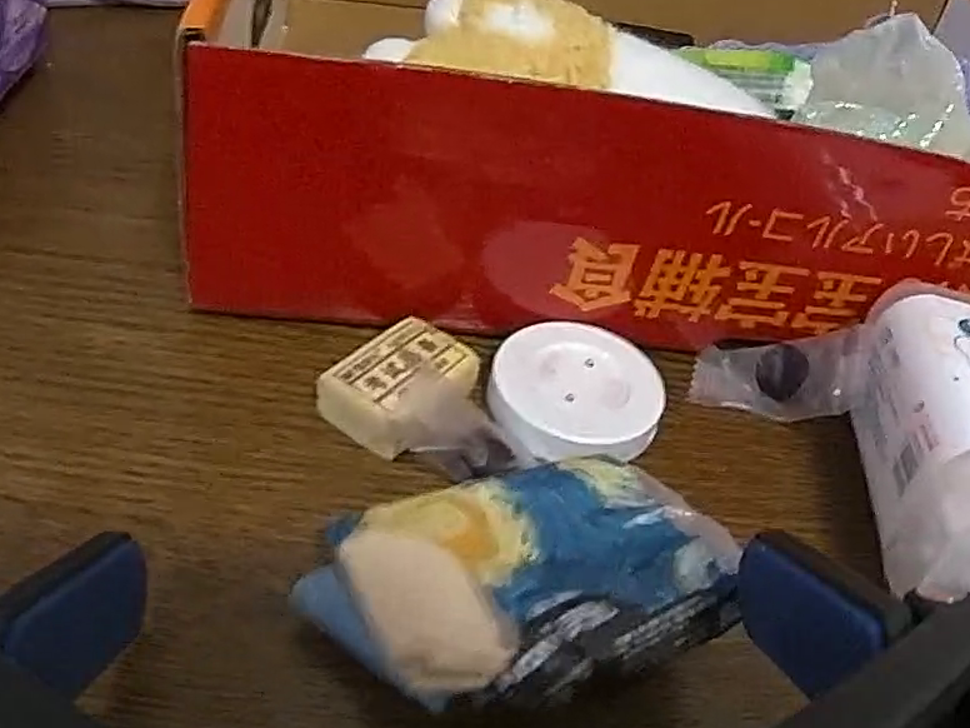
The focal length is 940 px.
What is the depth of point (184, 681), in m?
0.152
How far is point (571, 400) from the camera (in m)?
0.210
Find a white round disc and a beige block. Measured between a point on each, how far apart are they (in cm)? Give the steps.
White round disc: at (574, 402), depth ≈ 21.0 cm
Beige block: at (396, 392), depth ≈ 20.0 cm
Offset in the image plane ≈ 4.0 cm
Depth offset = 21.0 − 20.0 = 1.0 cm
Distance = √(offset in the image plane² + depth offset²) = √(4.0² + 1.0²) = 4.1 cm
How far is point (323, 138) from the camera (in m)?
0.193
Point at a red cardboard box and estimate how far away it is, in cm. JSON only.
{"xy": [576, 248], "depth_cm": 21.6}
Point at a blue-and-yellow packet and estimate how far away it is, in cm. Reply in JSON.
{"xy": [540, 596], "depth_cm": 13.9}
